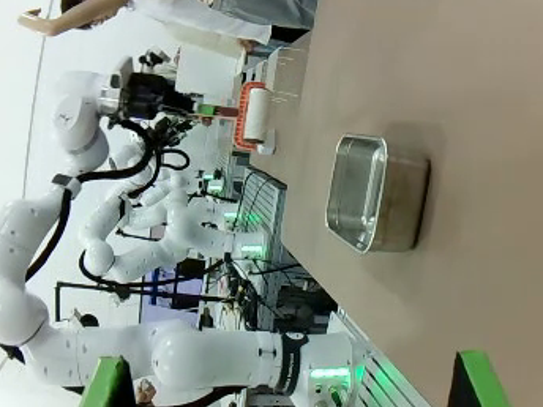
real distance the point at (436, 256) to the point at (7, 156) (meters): 4.39
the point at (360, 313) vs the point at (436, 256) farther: point at (360, 313)
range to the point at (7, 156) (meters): 4.28
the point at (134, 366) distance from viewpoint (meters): 1.04
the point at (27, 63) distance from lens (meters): 4.20
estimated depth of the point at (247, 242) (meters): 2.26
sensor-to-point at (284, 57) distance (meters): 2.35
